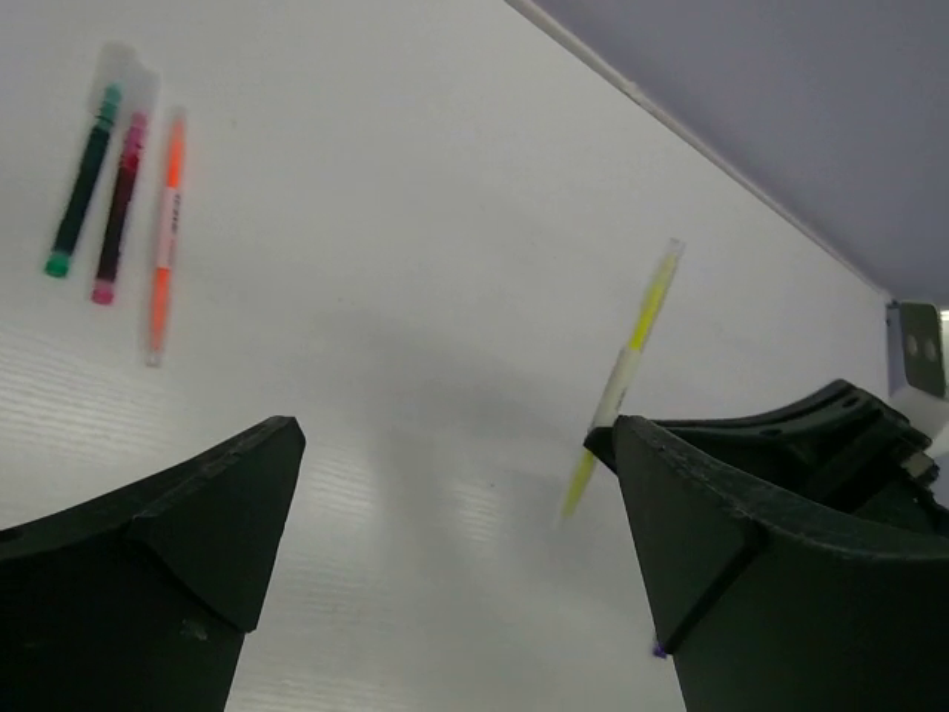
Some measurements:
### From the camera's view, which way should the orange pen located at 175,144 be slid if it is meant to get closer to the yellow pen located at 627,362 sideways: left or right?
right

### After rotating the photo 90 degrees counterclockwise, is the yellow pen located at 627,362 lower or higher than the orange pen located at 175,144?
higher

### With y pointing up, when moving the mouse from the orange pen located at 175,144 to the yellow pen located at 627,362, is the vertical offset positive or negative?
negative

